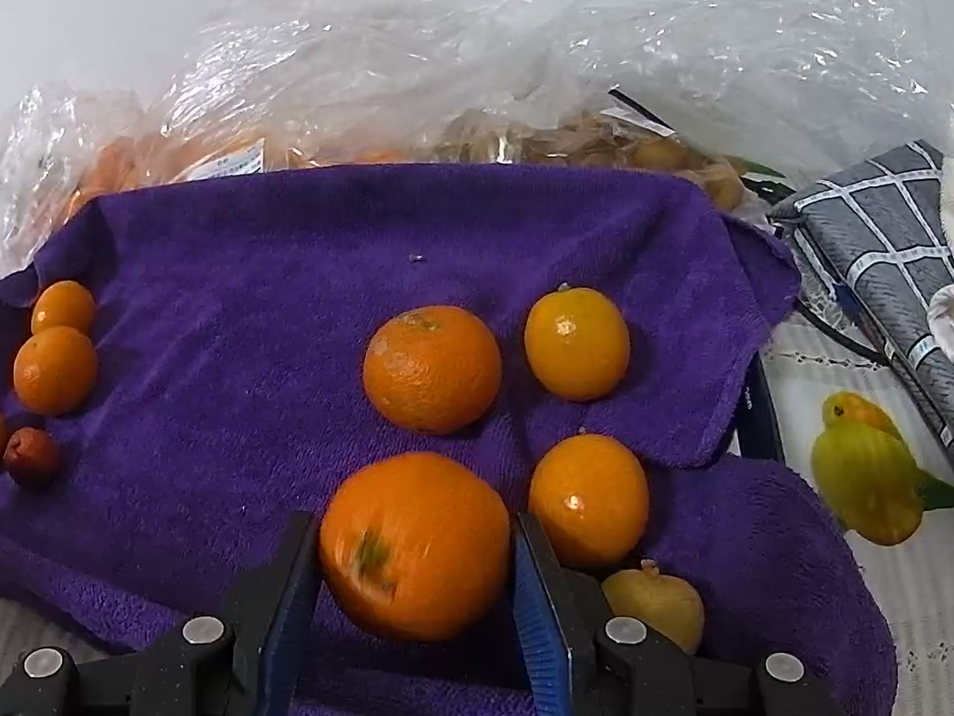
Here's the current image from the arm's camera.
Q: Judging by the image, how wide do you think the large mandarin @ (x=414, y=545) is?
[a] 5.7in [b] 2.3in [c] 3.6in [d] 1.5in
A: [d] 1.5in
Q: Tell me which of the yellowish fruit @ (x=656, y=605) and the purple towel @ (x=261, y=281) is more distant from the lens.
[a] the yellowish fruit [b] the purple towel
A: [b] the purple towel
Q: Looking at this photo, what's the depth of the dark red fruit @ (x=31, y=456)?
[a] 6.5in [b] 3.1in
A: [a] 6.5in
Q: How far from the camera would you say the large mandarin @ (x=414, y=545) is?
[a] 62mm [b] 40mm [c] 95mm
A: [c] 95mm
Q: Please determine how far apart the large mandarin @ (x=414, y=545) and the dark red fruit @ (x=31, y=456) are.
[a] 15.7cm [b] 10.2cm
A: [a] 15.7cm
